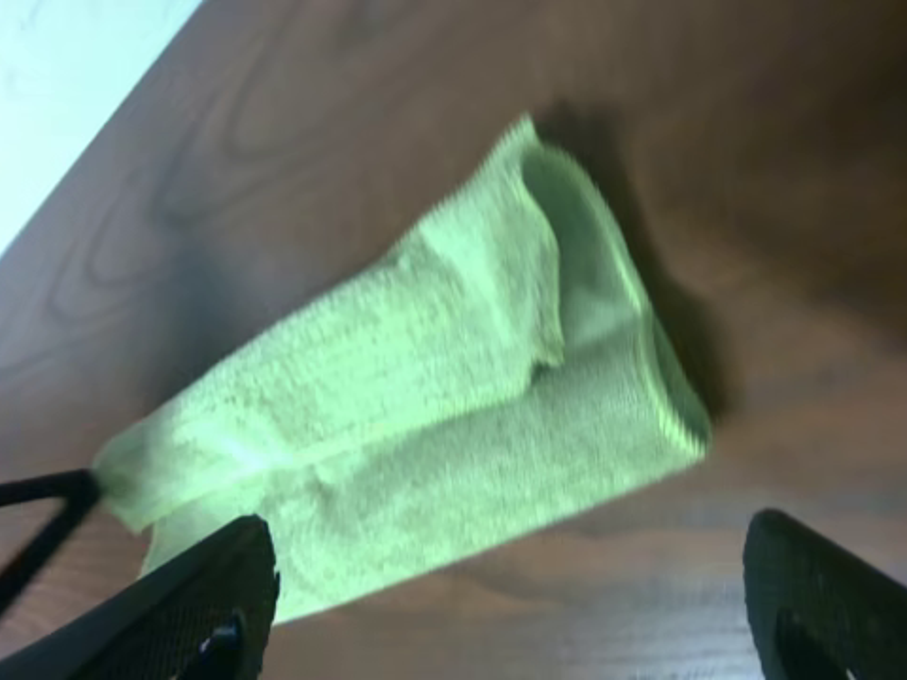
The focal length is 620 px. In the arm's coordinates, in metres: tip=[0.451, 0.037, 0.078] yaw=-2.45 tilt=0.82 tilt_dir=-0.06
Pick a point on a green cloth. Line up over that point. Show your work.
Green cloth: pixel (463, 399)
Going straight down, the gripper lands at: (701, 495)
Offset right in the image: about -0.072 m
Offset up in the image: about 0.024 m
Image right, in the arm's axes = (cos(yaw), sin(yaw)) = (cos(-2.45), sin(-2.45)) = (-0.770, -0.638)
Image up, in the arm's axes = (-sin(yaw), cos(yaw)) = (0.638, -0.770)
Move = offset right * image right + offset up * image up = -0.072 * (-0.770, -0.638) + 0.024 * (0.638, -0.770) = (0.071, 0.027) m
Target = tip + move = (0.451, 0.037) + (0.071, 0.027) = (0.522, 0.064) m
Distance to move = sqrt(0.071^2 + 0.027^2) = 0.076 m
Lined up before the move (within 0.02 m)? 0.076 >= 0.02, so no
